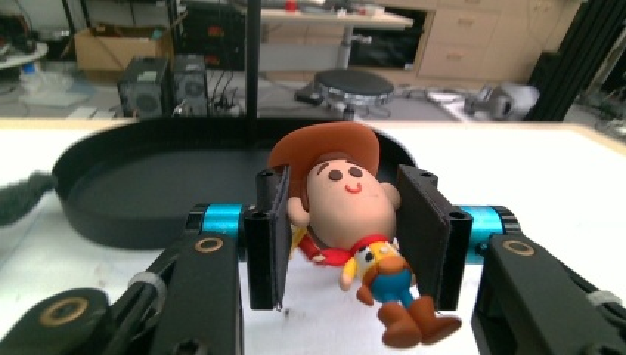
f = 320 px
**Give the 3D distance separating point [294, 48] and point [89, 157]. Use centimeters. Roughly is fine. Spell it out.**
One hundred sixty-seven centimetres.

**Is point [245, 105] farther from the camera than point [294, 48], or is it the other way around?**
Point [294, 48].

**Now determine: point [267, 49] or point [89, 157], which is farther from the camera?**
Point [267, 49].

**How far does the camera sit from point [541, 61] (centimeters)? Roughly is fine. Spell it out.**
Two hundred sixty-nine centimetres.

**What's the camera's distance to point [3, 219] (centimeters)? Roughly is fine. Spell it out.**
Nineteen centimetres.

